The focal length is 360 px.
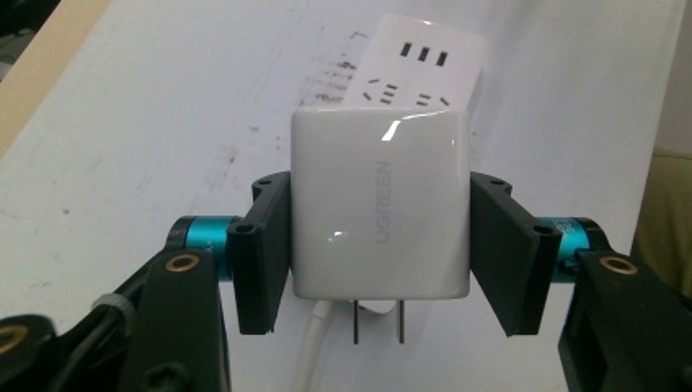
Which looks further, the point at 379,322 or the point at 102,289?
the point at 102,289

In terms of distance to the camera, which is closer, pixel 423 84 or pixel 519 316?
pixel 519 316

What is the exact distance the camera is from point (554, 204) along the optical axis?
0.812 ft

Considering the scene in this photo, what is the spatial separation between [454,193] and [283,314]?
0.189 m

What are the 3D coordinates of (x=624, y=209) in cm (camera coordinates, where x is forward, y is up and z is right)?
(24.1, -0.9, 19.1)

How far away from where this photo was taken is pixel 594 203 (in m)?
0.245

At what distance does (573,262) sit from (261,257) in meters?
0.068

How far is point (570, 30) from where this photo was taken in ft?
0.942

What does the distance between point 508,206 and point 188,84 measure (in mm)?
314

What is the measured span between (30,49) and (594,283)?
0.493 meters

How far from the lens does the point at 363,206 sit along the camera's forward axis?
9.2 cm

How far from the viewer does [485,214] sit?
8.9 cm

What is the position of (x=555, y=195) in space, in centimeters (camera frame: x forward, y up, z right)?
(25.0, 0.1, 14.8)

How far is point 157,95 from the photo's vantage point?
31.8 cm

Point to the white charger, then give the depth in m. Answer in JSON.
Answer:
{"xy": [379, 214], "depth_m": 0.092}

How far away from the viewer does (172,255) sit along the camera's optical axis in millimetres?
73

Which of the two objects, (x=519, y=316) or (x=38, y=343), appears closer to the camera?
(x=38, y=343)

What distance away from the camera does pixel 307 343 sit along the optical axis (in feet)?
0.765
